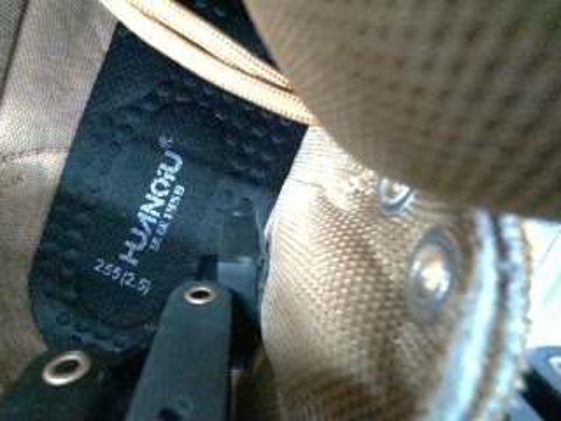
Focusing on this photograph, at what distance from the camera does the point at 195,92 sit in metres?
0.166

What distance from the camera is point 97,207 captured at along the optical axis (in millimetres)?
167

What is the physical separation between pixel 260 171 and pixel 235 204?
0.019m

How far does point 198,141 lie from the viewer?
0.170 metres

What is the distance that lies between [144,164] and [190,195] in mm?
25

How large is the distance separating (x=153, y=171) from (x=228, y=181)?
1.36 inches

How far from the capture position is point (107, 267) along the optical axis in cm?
17.3

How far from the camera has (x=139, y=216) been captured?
0.171 metres

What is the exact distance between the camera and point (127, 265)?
17.4 centimetres

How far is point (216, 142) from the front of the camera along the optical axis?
0.171 meters

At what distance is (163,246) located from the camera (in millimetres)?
175

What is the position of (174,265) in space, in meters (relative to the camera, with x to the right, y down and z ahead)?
(-0.050, 0.026, 0.177)

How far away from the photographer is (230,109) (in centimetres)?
17.0

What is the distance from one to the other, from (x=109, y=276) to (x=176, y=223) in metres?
0.041

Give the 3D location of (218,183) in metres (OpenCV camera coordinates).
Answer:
(-0.029, -0.012, 0.174)

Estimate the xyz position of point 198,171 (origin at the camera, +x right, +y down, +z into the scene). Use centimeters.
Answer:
(-3.7, -1.8, 17.2)

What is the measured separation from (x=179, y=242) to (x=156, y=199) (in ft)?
0.076
